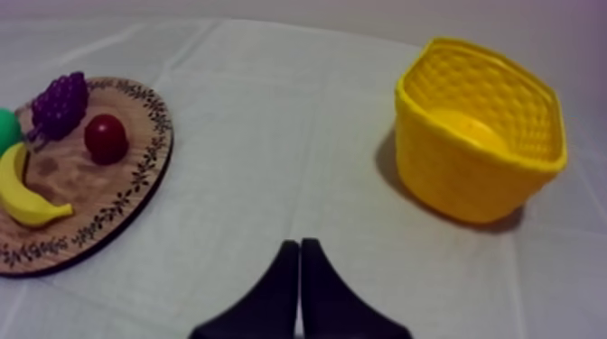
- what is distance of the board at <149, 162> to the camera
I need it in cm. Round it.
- 33 cm.
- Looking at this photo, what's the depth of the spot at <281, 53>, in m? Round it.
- 0.53 m.
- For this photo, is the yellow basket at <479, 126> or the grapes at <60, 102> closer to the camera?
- The grapes.
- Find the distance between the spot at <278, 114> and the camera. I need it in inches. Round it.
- 17 in.
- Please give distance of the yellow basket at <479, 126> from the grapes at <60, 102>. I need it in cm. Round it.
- 55 cm.
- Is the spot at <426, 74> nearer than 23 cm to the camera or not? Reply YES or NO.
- NO.
